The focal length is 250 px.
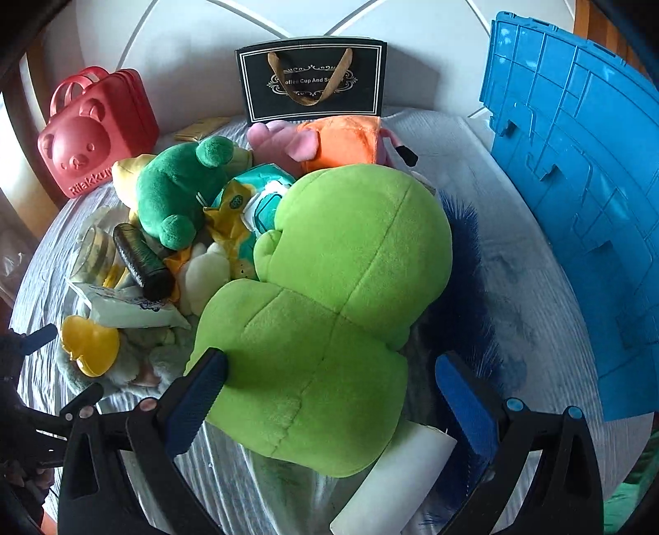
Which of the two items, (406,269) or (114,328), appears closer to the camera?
(406,269)

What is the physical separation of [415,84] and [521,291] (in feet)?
1.839

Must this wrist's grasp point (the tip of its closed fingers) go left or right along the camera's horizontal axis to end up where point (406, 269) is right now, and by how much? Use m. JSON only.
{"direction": "right", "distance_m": 0.037}

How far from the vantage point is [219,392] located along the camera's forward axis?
0.107 m

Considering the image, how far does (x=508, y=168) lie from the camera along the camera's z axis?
33.4 centimetres

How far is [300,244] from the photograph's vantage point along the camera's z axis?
13.3cm

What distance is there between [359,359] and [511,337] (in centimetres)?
19.6

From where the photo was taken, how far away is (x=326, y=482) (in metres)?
0.141

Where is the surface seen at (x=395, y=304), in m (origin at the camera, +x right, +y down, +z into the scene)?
(0.032, 0.013, 0.121)

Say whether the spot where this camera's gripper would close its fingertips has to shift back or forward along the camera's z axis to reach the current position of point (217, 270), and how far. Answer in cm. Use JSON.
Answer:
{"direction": "forward", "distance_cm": 7.0}

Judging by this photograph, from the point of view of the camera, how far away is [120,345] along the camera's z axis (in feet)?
0.502

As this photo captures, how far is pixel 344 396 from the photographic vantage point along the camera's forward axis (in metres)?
0.105

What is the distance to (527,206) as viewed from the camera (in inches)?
12.20

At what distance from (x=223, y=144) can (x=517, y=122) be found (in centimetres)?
39.0

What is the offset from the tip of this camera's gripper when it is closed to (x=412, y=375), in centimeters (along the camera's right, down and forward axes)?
(6.6, 4.2, 6.0)

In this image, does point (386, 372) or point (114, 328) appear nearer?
point (386, 372)

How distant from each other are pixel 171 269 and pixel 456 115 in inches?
28.07

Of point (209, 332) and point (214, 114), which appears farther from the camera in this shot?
point (214, 114)

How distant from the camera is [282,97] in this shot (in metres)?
0.397

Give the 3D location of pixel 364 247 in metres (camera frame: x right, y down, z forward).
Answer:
(0.017, -0.015, 0.121)

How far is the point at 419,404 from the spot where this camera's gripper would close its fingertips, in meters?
0.108

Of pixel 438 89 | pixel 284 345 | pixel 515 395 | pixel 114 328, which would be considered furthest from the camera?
pixel 438 89

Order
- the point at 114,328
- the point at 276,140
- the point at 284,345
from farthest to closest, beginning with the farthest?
the point at 276,140, the point at 114,328, the point at 284,345

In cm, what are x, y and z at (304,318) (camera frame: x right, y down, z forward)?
(-1.1, 1.8, 11.4)

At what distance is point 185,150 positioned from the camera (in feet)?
0.701

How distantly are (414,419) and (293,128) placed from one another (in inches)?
13.68

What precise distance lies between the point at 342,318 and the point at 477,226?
26.5cm
